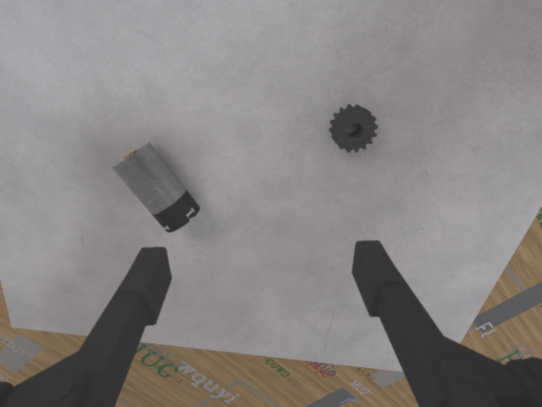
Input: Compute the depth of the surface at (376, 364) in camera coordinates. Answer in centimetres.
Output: approx. 28.6 cm
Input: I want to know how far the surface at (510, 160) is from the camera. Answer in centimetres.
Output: approx. 20.4 cm
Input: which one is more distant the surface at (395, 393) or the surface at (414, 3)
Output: the surface at (395, 393)
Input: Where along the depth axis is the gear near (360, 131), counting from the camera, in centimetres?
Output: approx. 18.7 cm
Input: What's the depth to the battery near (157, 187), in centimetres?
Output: approx. 18.4 cm
